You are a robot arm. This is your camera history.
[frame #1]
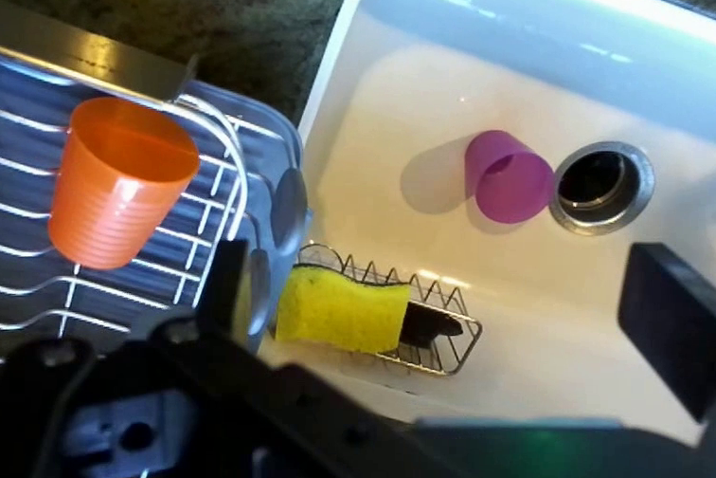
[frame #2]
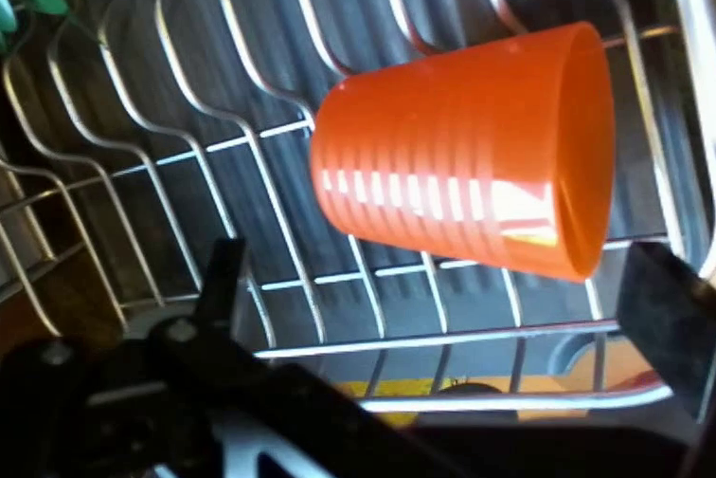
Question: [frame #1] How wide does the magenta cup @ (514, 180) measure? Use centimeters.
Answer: It's about 10.0 cm across.

